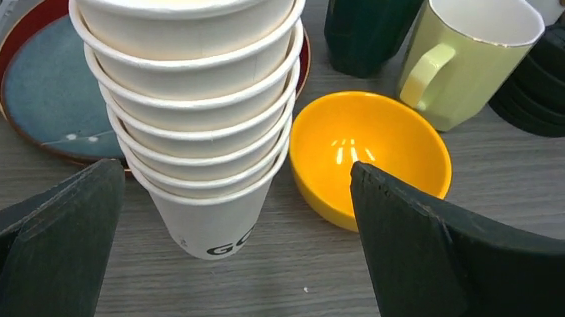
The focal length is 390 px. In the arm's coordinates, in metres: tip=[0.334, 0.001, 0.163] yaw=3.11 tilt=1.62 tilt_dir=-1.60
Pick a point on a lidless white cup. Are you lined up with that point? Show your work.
Lidless white cup: at (210, 77)
Going straight down, the gripper lands at: (235, 301)
Offset right in the image ~ -0.009 m
Offset up in the image ~ 0.010 m
Image right, in the arm's axes = (cos(yaw), sin(yaw)) = (cos(3.11), sin(3.11)) = (-1.000, 0.032)
Image up, in the arm's axes = (-sin(yaw), cos(yaw)) = (-0.032, -1.000)
Move = offset right * image right + offset up * image up = -0.009 * (-1.000, 0.032) + 0.010 * (-0.032, -1.000) = (0.009, -0.010) m
New position = tip + move = (0.334, 0.001) + (0.009, -0.010) = (0.343, -0.009) m
Distance to move = sqrt(0.009**2 + (-0.010)**2) = 0.013 m
Lined up (within 0.02 m)? 0.013 < 0.02, so yes
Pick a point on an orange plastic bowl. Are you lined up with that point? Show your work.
Orange plastic bowl: at (343, 129)
Going straight down, the gripper lands at: (235, 301)
Offset right in the image ~ 0.084 m
Offset up in the image ~ 0.119 m
Image right, in the arm's axes = (cos(yaw), sin(yaw)) = (cos(3.11), sin(3.11)) = (-1.000, 0.032)
Image up, in the arm's axes = (-sin(yaw), cos(yaw)) = (-0.032, -1.000)
Move = offset right * image right + offset up * image up = 0.084 * (-1.000, 0.032) + 0.119 * (-0.032, -1.000) = (-0.088, -0.116) m
New position = tip + move = (0.334, 0.001) + (-0.088, -0.116) = (0.246, -0.115) m
Distance to move = sqrt((-0.088)**2 + (-0.116)**2) = 0.146 m
Lined up (within 0.02 m)? 0.146 >= 0.02, so no
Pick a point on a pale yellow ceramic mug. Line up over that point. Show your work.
Pale yellow ceramic mug: at (479, 42)
Going straight down, the gripper lands at: (235, 301)
Offset right in the image ~ 0.168 m
Offset up in the image ~ 0.134 m
Image right, in the arm's axes = (cos(yaw), sin(yaw)) = (cos(3.11), sin(3.11)) = (-1.000, 0.032)
Image up, in the arm's axes = (-sin(yaw), cos(yaw)) = (-0.032, -1.000)
Move = offset right * image right + offset up * image up = 0.168 * (-1.000, 0.032) + 0.134 * (-0.032, -1.000) = (-0.172, -0.129) m
New position = tip + move = (0.334, 0.001) + (-0.172, -0.129) = (0.162, -0.128) m
Distance to move = sqrt((-0.172)**2 + (-0.129)**2) = 0.215 m
Lined up before moving (within 0.02 m)? 0.215 >= 0.02, so no
